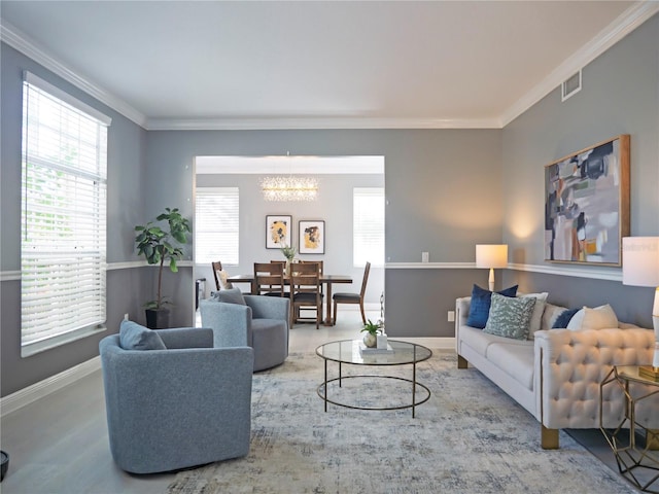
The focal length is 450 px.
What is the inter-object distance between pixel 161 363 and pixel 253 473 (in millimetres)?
758

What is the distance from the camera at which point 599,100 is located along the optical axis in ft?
11.2

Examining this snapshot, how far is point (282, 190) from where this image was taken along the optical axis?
757cm

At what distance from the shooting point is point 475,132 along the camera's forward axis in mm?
5508

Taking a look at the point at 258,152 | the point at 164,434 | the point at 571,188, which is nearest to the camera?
the point at 164,434

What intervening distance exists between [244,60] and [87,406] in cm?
302

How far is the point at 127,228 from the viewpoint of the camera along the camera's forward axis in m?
5.12

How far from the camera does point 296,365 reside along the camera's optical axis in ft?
14.8

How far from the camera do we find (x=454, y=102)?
4.84m

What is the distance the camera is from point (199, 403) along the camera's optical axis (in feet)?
7.63

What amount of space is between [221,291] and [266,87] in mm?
2083

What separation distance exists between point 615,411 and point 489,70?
2.89 meters

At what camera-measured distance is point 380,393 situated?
12.0ft

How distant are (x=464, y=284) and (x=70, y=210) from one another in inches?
171

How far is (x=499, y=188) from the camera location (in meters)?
5.49

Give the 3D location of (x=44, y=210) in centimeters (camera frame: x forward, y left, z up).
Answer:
(374, 238, 31)

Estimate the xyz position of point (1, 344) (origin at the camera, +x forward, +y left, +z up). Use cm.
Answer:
(318, 233, -69)

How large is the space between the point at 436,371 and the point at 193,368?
109 inches

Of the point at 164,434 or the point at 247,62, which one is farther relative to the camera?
the point at 247,62

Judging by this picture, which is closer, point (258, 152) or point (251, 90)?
point (251, 90)

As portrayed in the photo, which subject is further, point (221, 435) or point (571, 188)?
point (571, 188)

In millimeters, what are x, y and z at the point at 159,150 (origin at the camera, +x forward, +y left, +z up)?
(5613, 2135, 1206)

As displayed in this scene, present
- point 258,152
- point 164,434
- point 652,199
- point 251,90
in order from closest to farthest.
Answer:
point 164,434
point 652,199
point 251,90
point 258,152
